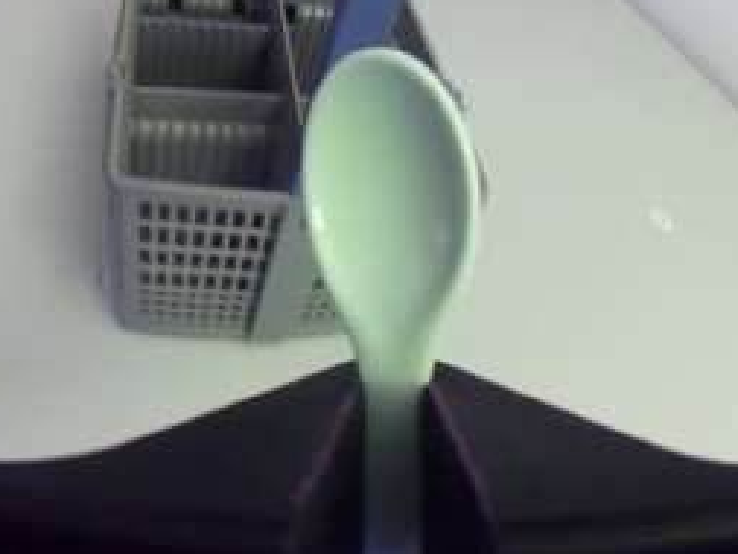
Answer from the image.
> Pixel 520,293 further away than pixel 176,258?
Yes
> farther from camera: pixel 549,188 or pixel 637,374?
Pixel 549,188
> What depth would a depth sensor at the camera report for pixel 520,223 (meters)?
0.434 m
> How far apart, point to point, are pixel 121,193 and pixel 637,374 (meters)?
0.317 m
